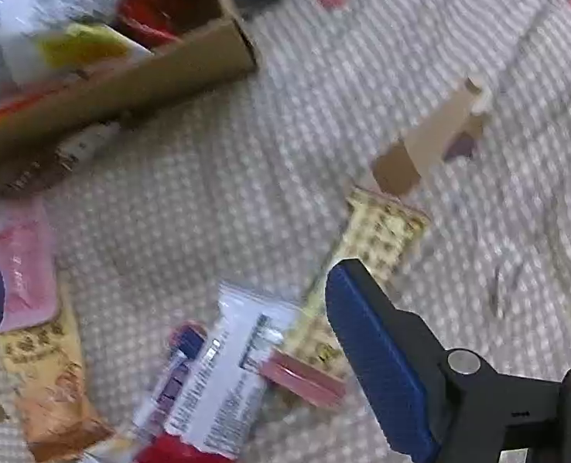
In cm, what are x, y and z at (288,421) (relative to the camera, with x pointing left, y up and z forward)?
(-0.6, -8.6, 20.4)

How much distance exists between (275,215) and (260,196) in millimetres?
13

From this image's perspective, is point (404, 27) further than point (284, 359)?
Yes

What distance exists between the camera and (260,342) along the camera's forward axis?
0.214 m

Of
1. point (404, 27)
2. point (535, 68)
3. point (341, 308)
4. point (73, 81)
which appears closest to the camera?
point (341, 308)

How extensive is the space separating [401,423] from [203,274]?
0.168m

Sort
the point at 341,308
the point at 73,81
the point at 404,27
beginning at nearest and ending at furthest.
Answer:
the point at 341,308, the point at 73,81, the point at 404,27

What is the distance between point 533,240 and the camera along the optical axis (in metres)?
0.207

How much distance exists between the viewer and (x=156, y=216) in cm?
24.6

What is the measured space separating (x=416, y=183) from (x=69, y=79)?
16.5 cm

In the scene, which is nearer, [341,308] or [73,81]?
[341,308]

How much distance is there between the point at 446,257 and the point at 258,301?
0.090 meters

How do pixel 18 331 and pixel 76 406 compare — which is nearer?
pixel 76 406

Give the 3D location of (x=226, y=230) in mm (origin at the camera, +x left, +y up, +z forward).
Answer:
(30, 0, 239)

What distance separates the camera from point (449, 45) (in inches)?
8.85

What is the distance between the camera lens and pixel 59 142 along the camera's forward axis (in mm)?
249

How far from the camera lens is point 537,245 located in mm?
206

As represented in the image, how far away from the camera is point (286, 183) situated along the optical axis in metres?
0.237

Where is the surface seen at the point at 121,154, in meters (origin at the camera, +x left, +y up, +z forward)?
(0.093, 0.043, 0.257)

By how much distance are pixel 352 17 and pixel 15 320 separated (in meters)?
0.262

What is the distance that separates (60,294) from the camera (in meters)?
0.248

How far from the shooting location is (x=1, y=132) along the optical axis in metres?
0.203

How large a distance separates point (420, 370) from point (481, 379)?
0.040 feet
